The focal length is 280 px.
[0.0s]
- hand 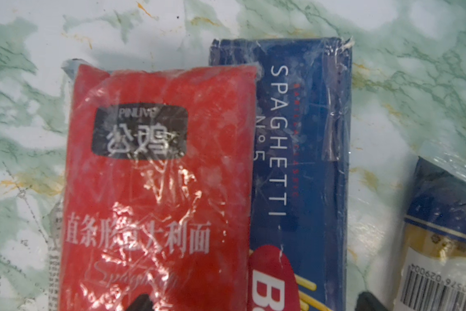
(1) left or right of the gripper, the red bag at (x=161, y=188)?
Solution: left
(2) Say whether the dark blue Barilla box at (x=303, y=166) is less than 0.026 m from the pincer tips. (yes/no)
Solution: no
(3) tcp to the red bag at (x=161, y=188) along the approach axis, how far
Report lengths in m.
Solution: 0.031
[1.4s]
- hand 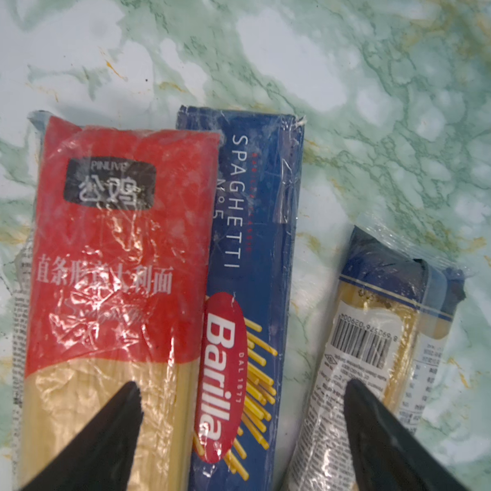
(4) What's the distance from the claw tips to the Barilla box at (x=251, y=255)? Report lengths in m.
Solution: 0.071
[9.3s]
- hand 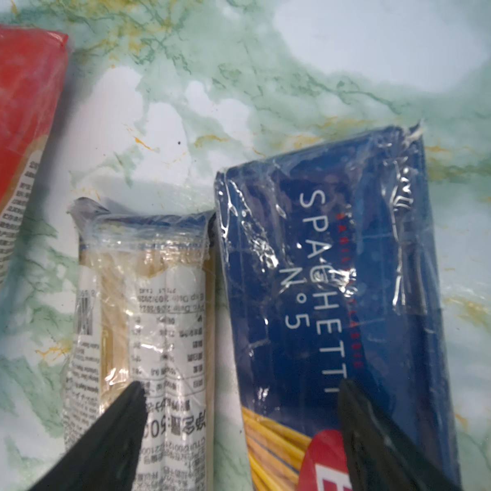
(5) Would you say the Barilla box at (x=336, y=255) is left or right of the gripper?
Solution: right
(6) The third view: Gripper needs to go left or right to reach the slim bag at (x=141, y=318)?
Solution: left
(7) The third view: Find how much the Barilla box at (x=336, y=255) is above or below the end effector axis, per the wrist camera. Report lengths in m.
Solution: 0.041 up
